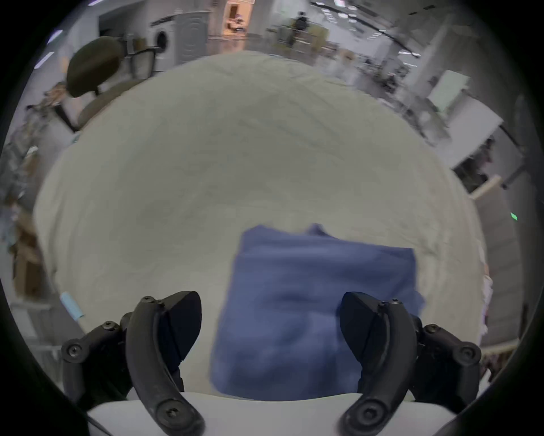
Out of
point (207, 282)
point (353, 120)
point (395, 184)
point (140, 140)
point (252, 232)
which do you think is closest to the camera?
point (207, 282)

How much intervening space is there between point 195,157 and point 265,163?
0.093 meters

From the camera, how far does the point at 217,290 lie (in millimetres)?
135

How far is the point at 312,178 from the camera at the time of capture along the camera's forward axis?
0.208 m

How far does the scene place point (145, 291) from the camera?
116 mm

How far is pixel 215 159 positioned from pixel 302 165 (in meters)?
0.117

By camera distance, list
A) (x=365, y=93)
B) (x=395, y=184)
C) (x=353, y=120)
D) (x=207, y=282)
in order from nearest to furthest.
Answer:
(x=207, y=282) < (x=395, y=184) < (x=353, y=120) < (x=365, y=93)

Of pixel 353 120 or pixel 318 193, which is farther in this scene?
pixel 353 120

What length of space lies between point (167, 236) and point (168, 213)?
26mm

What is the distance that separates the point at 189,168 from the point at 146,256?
4.54 inches

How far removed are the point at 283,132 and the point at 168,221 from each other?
0.213 m

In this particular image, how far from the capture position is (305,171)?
8.32 inches

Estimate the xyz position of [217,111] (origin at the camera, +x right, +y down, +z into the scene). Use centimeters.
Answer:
(-9.6, -18.7, 23.4)

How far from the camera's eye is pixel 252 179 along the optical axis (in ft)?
0.620

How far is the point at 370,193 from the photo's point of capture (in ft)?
0.734

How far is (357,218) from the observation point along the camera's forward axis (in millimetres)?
198

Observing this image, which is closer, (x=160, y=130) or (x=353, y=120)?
(x=160, y=130)

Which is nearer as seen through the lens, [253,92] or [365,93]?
[253,92]

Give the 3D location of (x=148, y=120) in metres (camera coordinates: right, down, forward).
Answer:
(-0.229, -0.181, 0.203)

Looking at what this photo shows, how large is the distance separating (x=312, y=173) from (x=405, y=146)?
430 millimetres

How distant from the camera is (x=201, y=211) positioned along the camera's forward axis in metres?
0.161

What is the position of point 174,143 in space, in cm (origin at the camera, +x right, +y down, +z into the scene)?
(-14.2, -11.0, 19.1)

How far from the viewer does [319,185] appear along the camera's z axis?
20.5 centimetres
